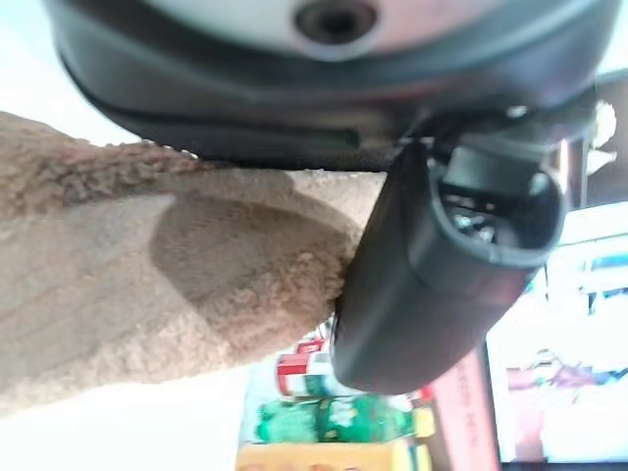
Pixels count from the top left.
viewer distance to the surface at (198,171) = 10 cm
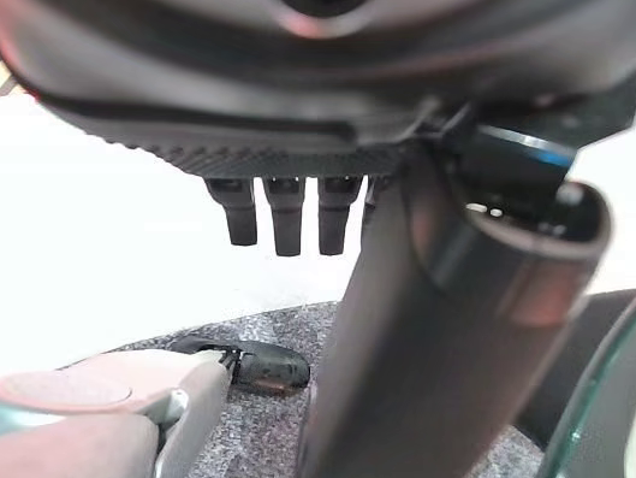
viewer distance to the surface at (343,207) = 16 cm
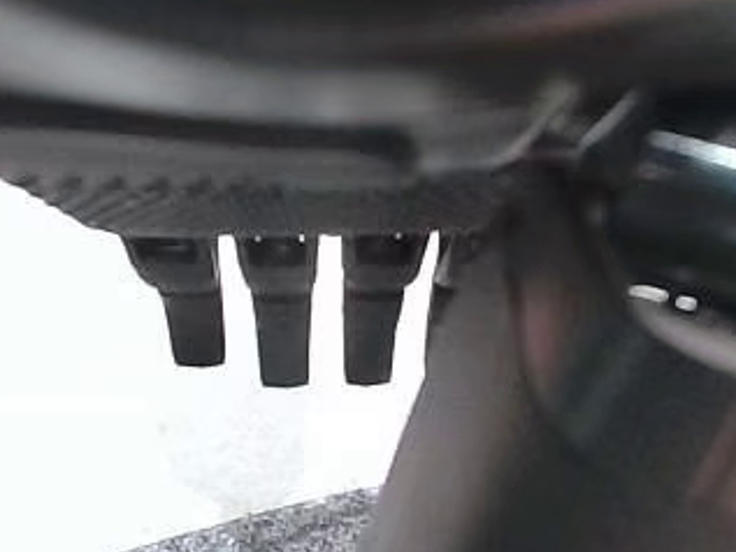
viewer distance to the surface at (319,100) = 6 cm
